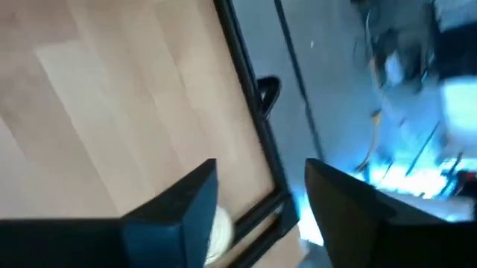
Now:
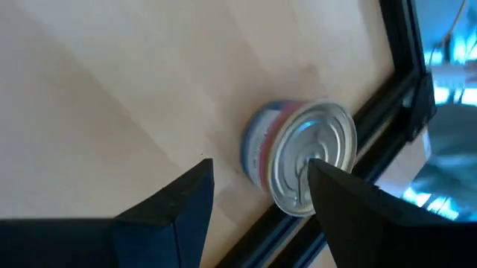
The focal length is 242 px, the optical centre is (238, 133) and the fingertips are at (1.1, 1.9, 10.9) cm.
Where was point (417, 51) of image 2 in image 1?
[284, 179]
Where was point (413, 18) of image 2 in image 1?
[278, 159]
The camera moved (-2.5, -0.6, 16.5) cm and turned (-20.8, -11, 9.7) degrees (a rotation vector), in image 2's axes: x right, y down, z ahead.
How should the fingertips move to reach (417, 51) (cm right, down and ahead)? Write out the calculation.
Match in image 1: (284, 179)
Lens distortion: small
With the camera's turn undone = (284, 179) rotated by (20.8, 11, -9.7) degrees = (335, 77)
Shift in x = 335 - 417 = -82 px
Pixels from centre = 335 - 238 = 97 px
Depth = (focal length * move right - pixels from centre * move ahead) / shift = (242 * (-2.5) - 97 * 16.5) / (-82) = (-605 - 1600.5) / (-82) = -2205.5 / (-82) = 26.9 cm
Right of the camera ~ 20.3 cm
Down from the camera ~ -9.2 cm
From the fingertips = (right, down, depth) - fingertips = (20.3, -9.2, 26.9) - (1.1, 1.9, 10.9) = (19.2, -11.1, 16.0) cm
Is that point where the fingertips would close? no
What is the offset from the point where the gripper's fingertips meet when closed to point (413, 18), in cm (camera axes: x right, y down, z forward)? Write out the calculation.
Match in image 1: (278, 159)
Lens distortion: small
With the camera's turn undone = (278, 159) rotated by (20.8, 11, -9.7) degrees = (327, 57)
Shift in x = 327 - 413 = -86 px
Pixels from centre = 327 - 238 = 89 px
Depth = (focal length * move right - pixels from centre * move ahead) / shift = (242 * (-2.5) - 89 * 16.5) / (-86) = (-605 - 1468.5) / (-86) = -2073.5 / (-86) = 24.1 cm
Right of the camera ~ 17.7 cm
Down from the camera ~ -11.7 cm
From the fingertips = (right, down, depth) - fingertips = (17.7, -11.7, 24.1) - (1.1, 1.9, 10.9) = (16.6, -13.6, 13.2) cm
Is that point where the fingertips would close? no
